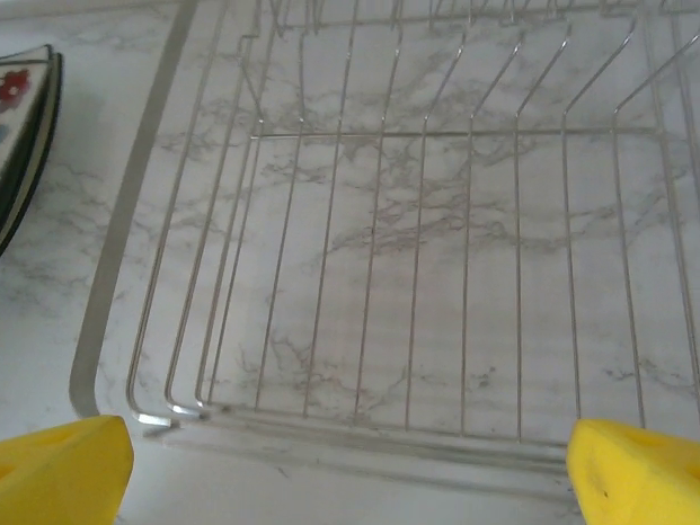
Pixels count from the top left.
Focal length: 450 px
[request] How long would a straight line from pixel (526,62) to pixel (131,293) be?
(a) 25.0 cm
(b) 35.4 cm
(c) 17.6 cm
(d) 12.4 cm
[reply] (b)
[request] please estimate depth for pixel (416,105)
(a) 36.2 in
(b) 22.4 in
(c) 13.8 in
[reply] (c)
